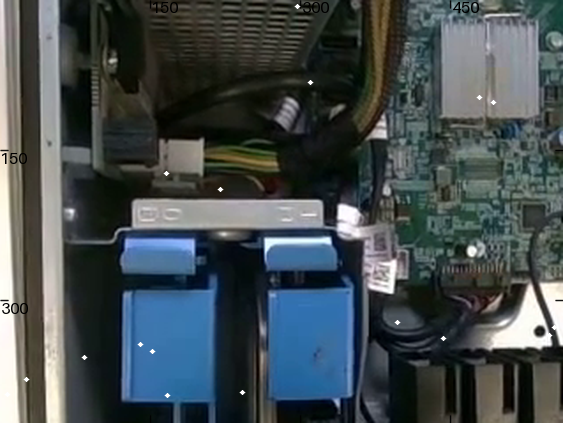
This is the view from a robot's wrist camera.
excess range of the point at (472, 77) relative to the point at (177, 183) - 8.2 cm.
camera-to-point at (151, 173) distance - 20.1 cm.
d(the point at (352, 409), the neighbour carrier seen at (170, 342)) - 4.9 cm.
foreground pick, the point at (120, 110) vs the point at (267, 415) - The point at (267, 415).
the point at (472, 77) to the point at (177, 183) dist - 14.7 cm.
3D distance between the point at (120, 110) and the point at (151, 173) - 2.0 cm.
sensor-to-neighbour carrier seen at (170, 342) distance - 15.7 cm.
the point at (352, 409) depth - 17.0 cm.
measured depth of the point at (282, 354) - 16.0 cm.
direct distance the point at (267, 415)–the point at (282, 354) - 1.7 cm.
